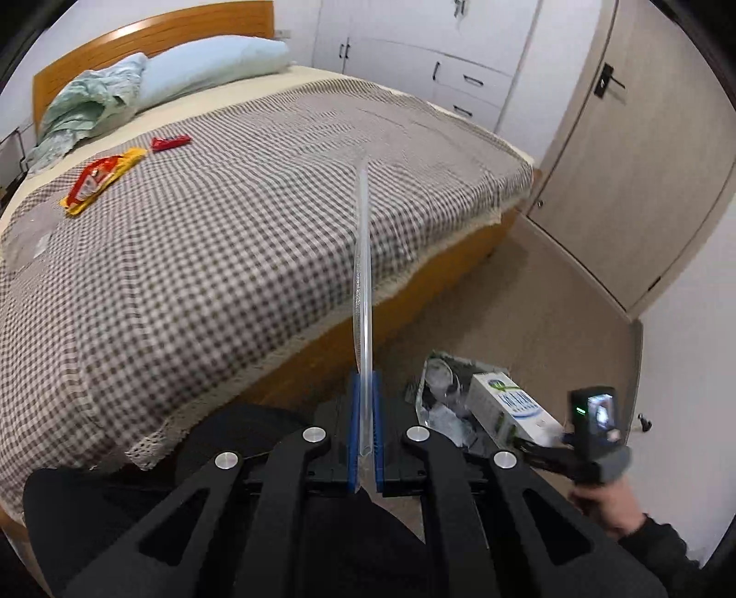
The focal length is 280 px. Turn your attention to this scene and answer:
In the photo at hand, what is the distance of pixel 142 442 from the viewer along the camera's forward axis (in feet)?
0.67

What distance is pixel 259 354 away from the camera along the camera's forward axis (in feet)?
0.95

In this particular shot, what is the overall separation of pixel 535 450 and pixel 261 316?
381 millimetres

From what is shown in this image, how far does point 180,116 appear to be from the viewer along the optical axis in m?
0.62

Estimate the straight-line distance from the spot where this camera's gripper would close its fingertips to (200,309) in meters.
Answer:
0.20

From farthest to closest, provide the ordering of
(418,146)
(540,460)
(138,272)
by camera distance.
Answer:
(418,146)
(540,460)
(138,272)

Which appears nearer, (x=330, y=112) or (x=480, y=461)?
(x=480, y=461)

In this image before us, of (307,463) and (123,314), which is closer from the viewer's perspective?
(307,463)

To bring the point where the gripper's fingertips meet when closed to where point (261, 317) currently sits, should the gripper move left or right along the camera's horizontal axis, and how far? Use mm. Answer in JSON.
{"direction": "left", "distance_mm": 105}

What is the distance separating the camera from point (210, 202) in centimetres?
32.7

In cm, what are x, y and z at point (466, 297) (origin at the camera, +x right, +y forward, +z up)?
(35.1, 92.9, 4.0)

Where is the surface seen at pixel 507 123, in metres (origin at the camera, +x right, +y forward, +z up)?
(0.738, 1.090, 0.955)

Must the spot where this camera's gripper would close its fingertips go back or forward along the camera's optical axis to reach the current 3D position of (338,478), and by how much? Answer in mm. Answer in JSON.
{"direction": "back", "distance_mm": 67}

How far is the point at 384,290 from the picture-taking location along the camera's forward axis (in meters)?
0.40

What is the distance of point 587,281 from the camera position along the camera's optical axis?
1.16 m

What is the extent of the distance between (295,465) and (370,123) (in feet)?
2.50

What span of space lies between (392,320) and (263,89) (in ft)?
3.36

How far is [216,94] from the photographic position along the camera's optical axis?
772mm

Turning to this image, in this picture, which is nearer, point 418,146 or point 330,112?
point 418,146

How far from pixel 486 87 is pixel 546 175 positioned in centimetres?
56.0

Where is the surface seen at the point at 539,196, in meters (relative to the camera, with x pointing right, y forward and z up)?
(0.921, 1.195, 0.592)

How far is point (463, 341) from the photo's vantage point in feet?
2.70

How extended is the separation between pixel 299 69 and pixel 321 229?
1.59 metres

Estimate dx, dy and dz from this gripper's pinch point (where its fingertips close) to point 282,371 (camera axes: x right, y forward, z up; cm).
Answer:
(-10.9, 23.2, -4.9)

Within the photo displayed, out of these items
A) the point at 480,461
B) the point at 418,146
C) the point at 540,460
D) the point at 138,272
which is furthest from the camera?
the point at 418,146

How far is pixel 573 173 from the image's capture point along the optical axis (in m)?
0.99

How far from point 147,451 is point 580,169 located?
1.70 metres
